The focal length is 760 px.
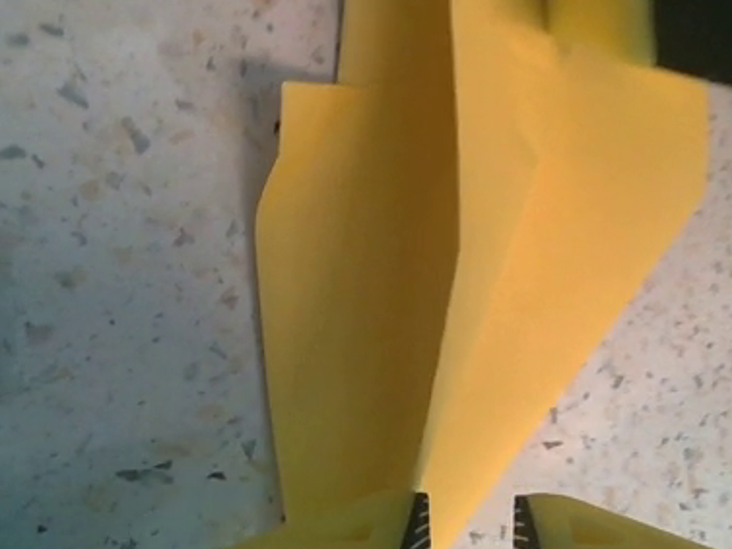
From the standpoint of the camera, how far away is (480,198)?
0.129 m

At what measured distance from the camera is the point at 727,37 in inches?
3.56

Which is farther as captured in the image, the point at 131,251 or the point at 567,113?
the point at 567,113

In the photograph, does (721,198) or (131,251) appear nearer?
(131,251)

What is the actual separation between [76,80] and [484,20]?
66 millimetres

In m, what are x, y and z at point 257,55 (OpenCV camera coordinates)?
(-0.016, -0.032, 0.112)

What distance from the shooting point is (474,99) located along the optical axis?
0.128m

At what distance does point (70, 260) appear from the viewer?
99mm

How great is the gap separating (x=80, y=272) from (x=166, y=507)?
3.2 cm

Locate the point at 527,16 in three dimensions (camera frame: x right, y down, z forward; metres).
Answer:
(0.029, -0.047, 0.132)

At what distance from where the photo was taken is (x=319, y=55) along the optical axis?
0.117m

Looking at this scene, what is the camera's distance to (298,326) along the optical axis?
0.113 metres

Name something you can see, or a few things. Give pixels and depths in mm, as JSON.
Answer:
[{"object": "paper", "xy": [463, 233], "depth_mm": 127}]

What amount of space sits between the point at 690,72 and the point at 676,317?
0.076m

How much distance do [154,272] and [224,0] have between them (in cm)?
4.0

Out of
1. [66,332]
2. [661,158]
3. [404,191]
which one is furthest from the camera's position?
[661,158]

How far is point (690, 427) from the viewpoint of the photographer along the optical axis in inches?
6.23

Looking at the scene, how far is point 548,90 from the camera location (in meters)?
0.137
